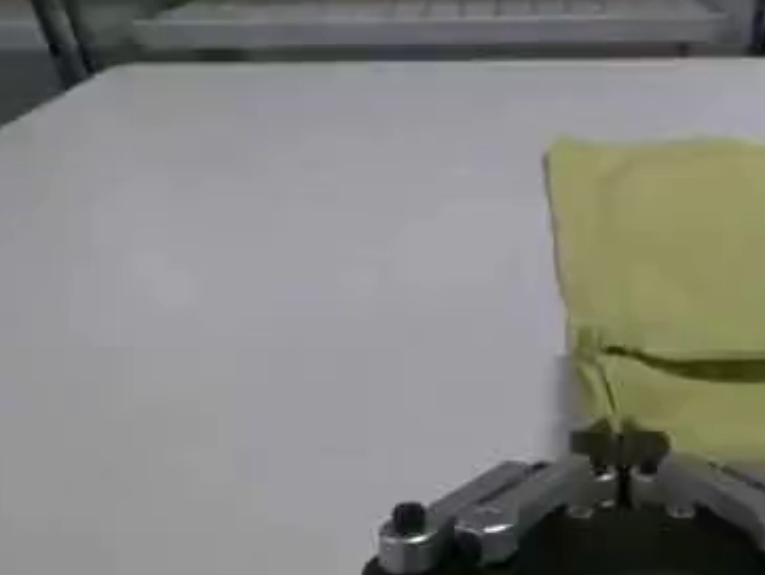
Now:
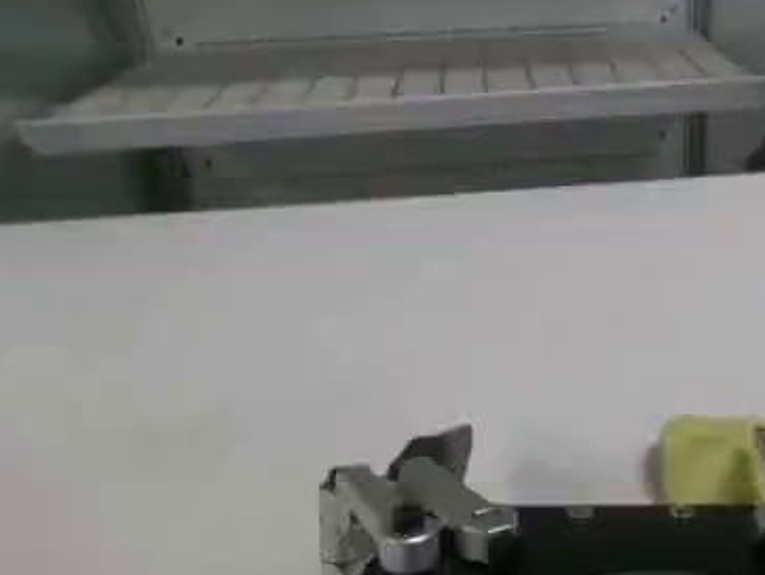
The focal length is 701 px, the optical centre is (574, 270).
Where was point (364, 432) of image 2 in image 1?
[405, 147]
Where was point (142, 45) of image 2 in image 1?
out of view
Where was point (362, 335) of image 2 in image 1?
[403, 115]
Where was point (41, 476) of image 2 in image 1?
[243, 153]
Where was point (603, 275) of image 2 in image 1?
[547, 98]
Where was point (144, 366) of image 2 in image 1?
[283, 122]
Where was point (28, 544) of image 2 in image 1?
[246, 171]
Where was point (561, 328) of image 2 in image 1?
[516, 117]
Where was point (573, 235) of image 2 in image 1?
[535, 82]
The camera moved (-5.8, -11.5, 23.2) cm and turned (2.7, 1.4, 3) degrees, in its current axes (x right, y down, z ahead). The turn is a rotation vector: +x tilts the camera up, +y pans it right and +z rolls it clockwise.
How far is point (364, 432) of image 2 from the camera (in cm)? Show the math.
Match in image 1: (405, 147)
Lens distortion: small
Without the rotation = (405, 147) rotated by (-2.7, -1.4, -3) degrees = (383, 190)
Shift in y = 190 - 432 = -242 px
Pixels from centre = 190 - 270 = -80 px
Depth = (focal length * move down - pixels from centre * move ahead) / shift = (701 * (-11.5) - (-80) * 23.2) / (-242) = (-8061.5 - (-1856)) / (-242) = -6205.5 / (-242) = 25.6 cm
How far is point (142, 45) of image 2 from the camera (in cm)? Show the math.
Match in image 1: out of view, so can't triangulate
Depth by eye: about 108.9 cm
